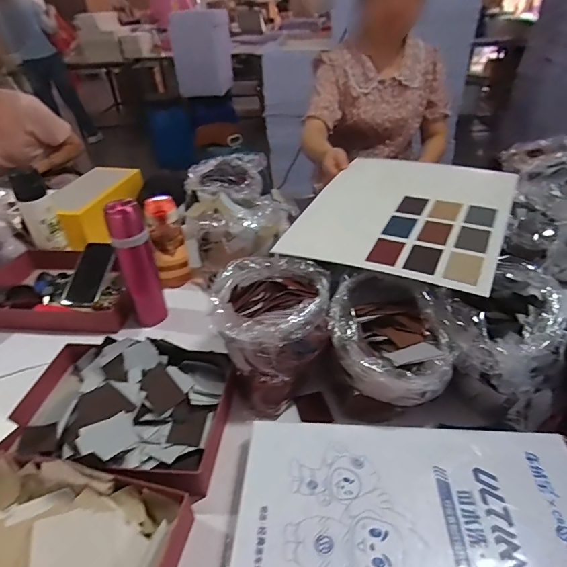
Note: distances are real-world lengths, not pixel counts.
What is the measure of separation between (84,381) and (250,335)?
1.082 ft

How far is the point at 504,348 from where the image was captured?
0.55 meters

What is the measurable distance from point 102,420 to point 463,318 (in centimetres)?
52.2

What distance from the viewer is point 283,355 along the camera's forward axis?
58.6cm

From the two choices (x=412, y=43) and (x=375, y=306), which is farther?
(x=412, y=43)

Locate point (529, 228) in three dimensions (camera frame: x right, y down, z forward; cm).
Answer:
(43.0, -9.6, 71.8)

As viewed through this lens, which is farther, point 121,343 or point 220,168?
point 220,168

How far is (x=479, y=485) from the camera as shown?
1.600 ft

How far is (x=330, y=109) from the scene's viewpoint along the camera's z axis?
1.28 m

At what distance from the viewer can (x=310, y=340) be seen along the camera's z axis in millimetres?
595

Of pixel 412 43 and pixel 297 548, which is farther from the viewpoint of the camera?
pixel 412 43

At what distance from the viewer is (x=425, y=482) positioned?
0.49 m

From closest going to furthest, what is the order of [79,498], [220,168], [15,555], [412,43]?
1. [15,555]
2. [79,498]
3. [220,168]
4. [412,43]

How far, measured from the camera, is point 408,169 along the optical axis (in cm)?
93.2

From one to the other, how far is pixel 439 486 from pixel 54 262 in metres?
0.98

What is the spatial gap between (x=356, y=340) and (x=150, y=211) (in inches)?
19.89

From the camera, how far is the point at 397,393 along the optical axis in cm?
55.4

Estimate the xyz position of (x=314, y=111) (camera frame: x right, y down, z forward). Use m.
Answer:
(0.097, -0.547, 1.310)

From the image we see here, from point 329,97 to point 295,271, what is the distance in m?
0.81

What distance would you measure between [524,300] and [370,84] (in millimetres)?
963

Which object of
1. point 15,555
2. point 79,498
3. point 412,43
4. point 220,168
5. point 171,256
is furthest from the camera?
point 412,43

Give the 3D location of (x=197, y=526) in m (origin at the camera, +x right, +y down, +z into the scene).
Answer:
(-0.106, 0.300, 0.507)

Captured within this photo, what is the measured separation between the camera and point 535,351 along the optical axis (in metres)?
0.55
